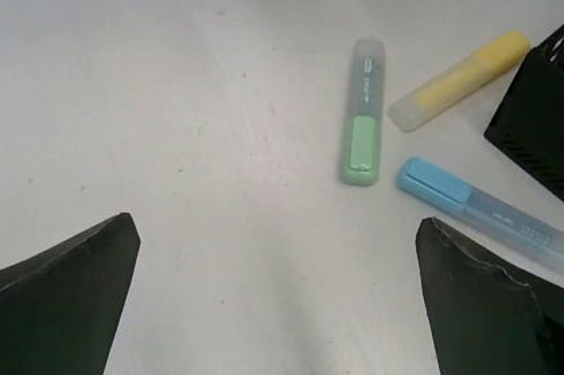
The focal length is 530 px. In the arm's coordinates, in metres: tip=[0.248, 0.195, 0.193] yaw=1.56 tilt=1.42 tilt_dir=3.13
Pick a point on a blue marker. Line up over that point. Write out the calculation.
Blue marker: at (537, 241)
Spot straight below the gripper: (283, 356)
Offset right in the image ≈ 0.153 m
Offset up in the image ≈ 0.065 m
Image right, in the arm's axes = (cos(yaw), sin(yaw)) = (cos(1.56), sin(1.56)) = (0.011, 1.000)
Image up, in the arm's axes = (-sin(yaw), cos(yaw)) = (-1.000, 0.011)
Move = offset right × image right + offset up × image up = 0.153 × (0.011, 1.000) + 0.065 × (-1.000, 0.011) = (-0.063, 0.154) m
New position = tip + move = (0.248, 0.195) + (-0.063, 0.154) = (0.185, 0.349) m
Length of the move = √((-0.063)² + 0.154²) = 0.166 m
Lined up already (within 0.02 m)? 0.166 ≥ 0.02, so no
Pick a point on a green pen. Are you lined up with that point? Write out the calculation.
Green pen: at (361, 147)
Spot straight below the gripper: (283, 356)
Offset right in the image ≈ 0.049 m
Offset up in the image ≈ 0.130 m
Image right, in the arm's axes = (cos(yaw), sin(yaw)) = (cos(1.56), sin(1.56)) = (0.011, 1.000)
Image up, in the arm's axes = (-sin(yaw), cos(yaw)) = (-1.000, 0.011)
Move = offset right × image right + offset up × image up = 0.049 × (0.011, 1.000) + 0.130 × (-1.000, 0.011) = (-0.129, 0.050) m
New position = tip + move = (0.248, 0.195) + (-0.129, 0.050) = (0.119, 0.245) m
Length of the move = √((-0.129)² + 0.050²) = 0.138 m
Lined up (within 0.02 m)? 0.138 ≥ 0.02, so no
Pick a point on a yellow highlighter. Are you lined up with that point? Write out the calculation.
Yellow highlighter: at (493, 59)
Spot straight below the gripper: (283, 356)
Offset right in the image ≈ 0.148 m
Offset up in the image ≈ 0.201 m
Image right, in the arm's axes = (cos(yaw), sin(yaw)) = (cos(1.56), sin(1.56)) = (0.011, 1.000)
Image up, in the arm's axes = (-sin(yaw), cos(yaw)) = (-1.000, 0.011)
Move = offset right × image right + offset up × image up = 0.148 × (0.011, 1.000) + 0.201 × (-1.000, 0.011) = (-0.199, 0.150) m
New position = tip + move = (0.248, 0.195) + (-0.199, 0.150) = (0.049, 0.345) m
Length of the move = √((-0.199)² + 0.150²) = 0.249 m
Lined up (within 0.02 m)? 0.249 ≥ 0.02, so no
